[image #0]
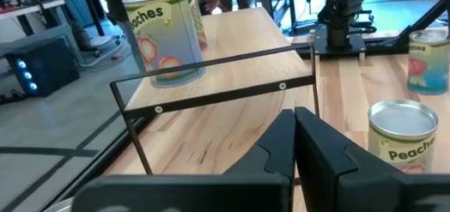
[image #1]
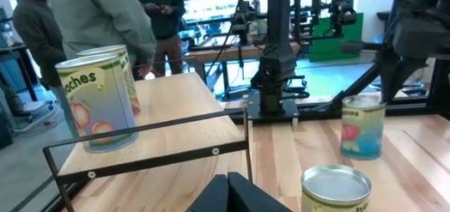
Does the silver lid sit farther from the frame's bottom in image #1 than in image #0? no
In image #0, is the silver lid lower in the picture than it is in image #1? no
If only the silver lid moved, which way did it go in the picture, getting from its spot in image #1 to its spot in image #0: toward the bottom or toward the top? toward the top
